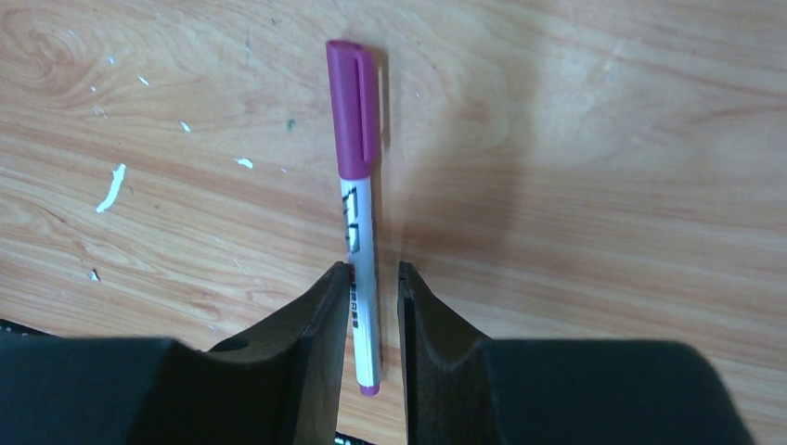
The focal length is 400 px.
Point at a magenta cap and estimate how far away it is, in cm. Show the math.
Position in the image: (351, 64)
Edges: (349, 42), (362, 178)
Apparent span = √((362 - 349)² + (178 - 42)²) = 137 px
True span ≈ 4.1 cm
Distance = focal length · true span / apparent span = 400 · 4.1 / 137 = 12.0 cm
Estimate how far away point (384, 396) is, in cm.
18.4
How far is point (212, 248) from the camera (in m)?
0.172
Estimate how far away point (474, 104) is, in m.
0.120
